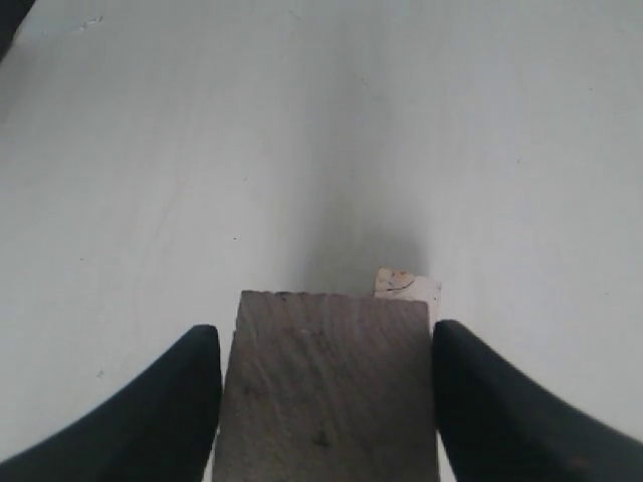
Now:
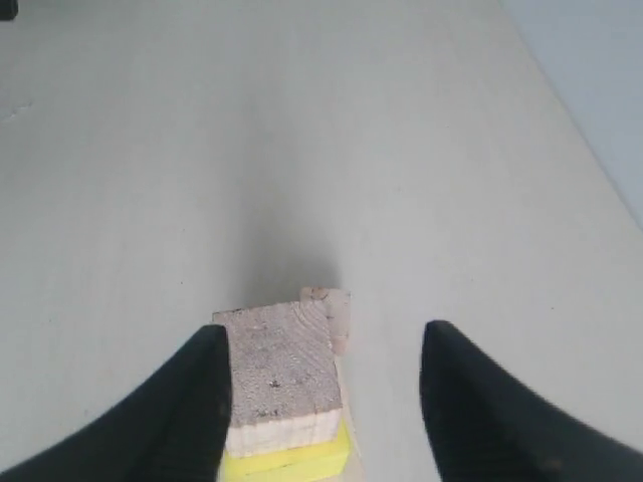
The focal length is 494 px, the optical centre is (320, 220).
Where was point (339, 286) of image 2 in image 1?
[426, 273]
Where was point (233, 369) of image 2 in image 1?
[256, 395]
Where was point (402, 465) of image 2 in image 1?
out of view
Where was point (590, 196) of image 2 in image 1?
out of view
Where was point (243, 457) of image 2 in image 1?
out of view
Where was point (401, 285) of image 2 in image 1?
[508, 285]
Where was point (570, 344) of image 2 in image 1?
out of view
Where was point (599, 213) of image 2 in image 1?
out of view
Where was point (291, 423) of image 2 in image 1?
out of view
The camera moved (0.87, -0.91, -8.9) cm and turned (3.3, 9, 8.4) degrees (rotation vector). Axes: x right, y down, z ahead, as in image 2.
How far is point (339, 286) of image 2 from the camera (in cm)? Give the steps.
In image 1: (426, 273)
Lens distortion: small
With the camera's turn undone = (426, 273) rotated by (-3.3, -9, -8.4) degrees = (356, 290)
Disparity in x = 356 - 339 = 17 px
Pixels from centre = 356 - 320 = 36 px
Depth = (focal length * move right - pixels from centre * move ahead) / disparity = (494 * 0.87 - 36 * (-8.9)) / 17 = (429.78 - (-320.4)) / 17 = 750.18 / 17 = 44.1 cm
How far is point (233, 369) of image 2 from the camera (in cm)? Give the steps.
In image 1: (256, 395)
Lens distortion: small
With the camera's turn undone = (256, 395) rotated by (-3.3, -9, -8.4) degrees = (203, 447)
Disparity in y = 447 - 369 = 78 px
Pixels from centre = 447 - 220 = 227 px
Depth = (focal length * move down - pixels from centre * move ahead) / disparity = (494 * (-0.91) - 227 * (-8.9)) / 78 = (-449.54 - (-2020.3)) / 78 = 1570.76 / 78 = 20.1 cm
